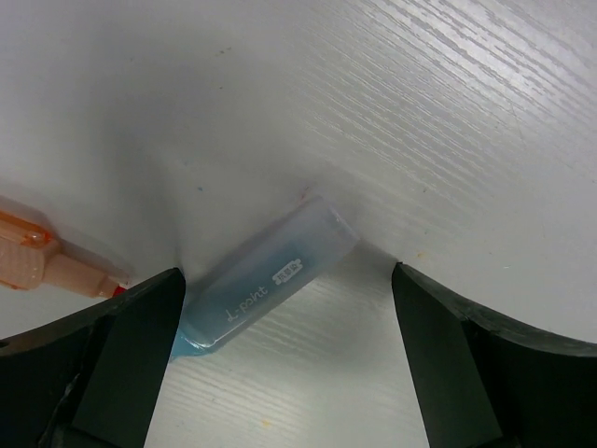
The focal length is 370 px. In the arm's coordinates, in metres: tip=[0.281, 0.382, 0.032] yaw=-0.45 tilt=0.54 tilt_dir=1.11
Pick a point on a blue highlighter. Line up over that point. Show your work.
Blue highlighter: at (310, 240)
Where the gripper would land: (287, 274)
Offset right in the picture: about 0.008 m
Offset up in the picture: about 0.015 m
Picture right, in the arm's axes = (cos(yaw), sin(yaw)) = (cos(-0.45), sin(-0.45)) = (0.900, -0.435)
Picture up, in the arm's axes = (-sin(yaw), cos(yaw)) = (0.435, 0.900)
Move = offset right * picture right + offset up * picture up = 0.008 * (0.900, -0.435) + 0.015 * (0.435, 0.900) = (0.014, 0.010) m
Target = tip + move = (0.281, 0.382) + (0.014, 0.010) = (0.295, 0.392) m
Distance to move = sqrt(0.014^2 + 0.010^2) = 0.017 m
Lined up before the move (within 0.02 m)? 0.017 < 0.02, so yes
